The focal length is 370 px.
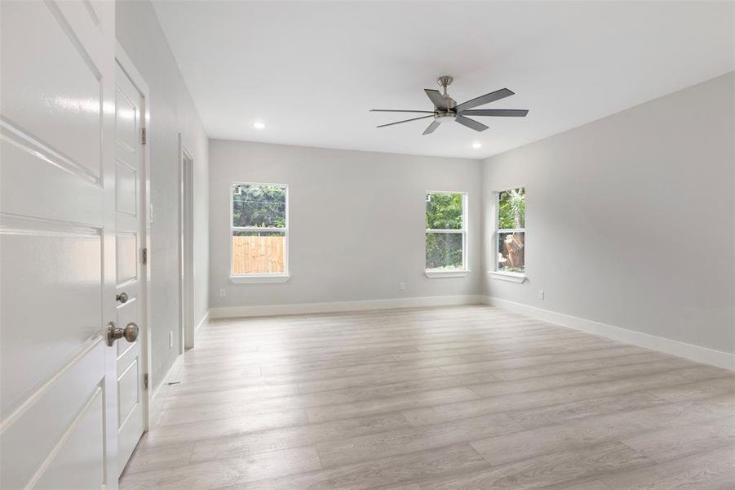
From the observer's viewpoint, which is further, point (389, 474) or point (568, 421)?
point (568, 421)

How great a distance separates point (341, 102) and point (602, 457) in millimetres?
3651

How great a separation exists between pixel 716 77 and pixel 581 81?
1199 millimetres

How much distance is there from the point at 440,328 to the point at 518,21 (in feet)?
11.5

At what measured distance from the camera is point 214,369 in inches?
130

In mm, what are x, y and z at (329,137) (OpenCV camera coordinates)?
(-555, -1552, 5320)

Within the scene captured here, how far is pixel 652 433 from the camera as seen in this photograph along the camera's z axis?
2209 mm

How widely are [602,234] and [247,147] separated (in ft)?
16.3

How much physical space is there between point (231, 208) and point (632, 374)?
5.19 m

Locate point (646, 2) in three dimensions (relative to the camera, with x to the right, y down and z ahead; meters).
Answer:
(1.77, -1.54, 2.33)

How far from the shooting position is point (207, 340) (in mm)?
4215

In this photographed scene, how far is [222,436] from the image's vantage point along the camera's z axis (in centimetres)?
216

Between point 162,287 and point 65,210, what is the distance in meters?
2.17

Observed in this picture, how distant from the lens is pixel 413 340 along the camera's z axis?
4.28m

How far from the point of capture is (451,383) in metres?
2.97

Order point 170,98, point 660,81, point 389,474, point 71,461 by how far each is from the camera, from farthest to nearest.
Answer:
point 660,81, point 170,98, point 389,474, point 71,461

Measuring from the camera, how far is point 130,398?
1917 mm

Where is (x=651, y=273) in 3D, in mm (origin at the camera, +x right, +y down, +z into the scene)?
(3050, 302, 3949)

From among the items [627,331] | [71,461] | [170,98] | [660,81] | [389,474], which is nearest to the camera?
[71,461]

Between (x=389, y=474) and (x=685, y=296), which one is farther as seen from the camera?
(x=685, y=296)

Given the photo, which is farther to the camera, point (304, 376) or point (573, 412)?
point (304, 376)

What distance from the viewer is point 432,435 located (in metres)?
2.18

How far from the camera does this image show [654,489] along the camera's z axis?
5.66 feet
